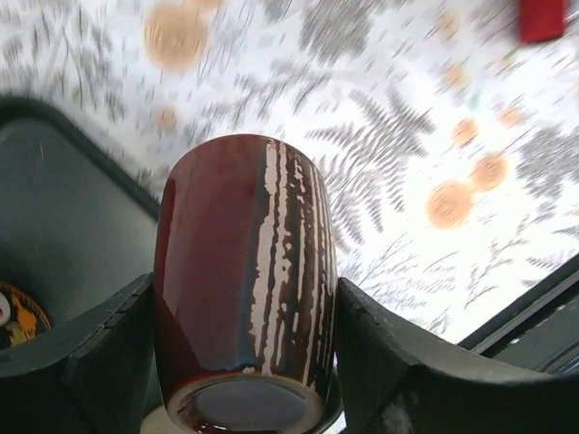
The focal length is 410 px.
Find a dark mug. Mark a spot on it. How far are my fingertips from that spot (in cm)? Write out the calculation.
Where the fingertips would meet: at (243, 285), depth ≈ 14.9 cm
Dark mug: at (246, 277), depth ≈ 10.6 cm
Ahead = object depth − fingertip depth = 10.6 − 14.9 = -4.3 cm
Right of the fingertips ≈ 0.1 cm
Down from the fingertips ≈ -0.7 cm
Straight-line distance = √(ahead² + right² + down²) = √((-4.3)² + 0.1² + (-0.7)²) = 4.4 cm
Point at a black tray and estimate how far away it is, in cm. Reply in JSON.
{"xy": [20, 210], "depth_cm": 28.2}
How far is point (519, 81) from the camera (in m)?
0.304
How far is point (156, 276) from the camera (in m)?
0.122
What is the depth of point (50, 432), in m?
0.067
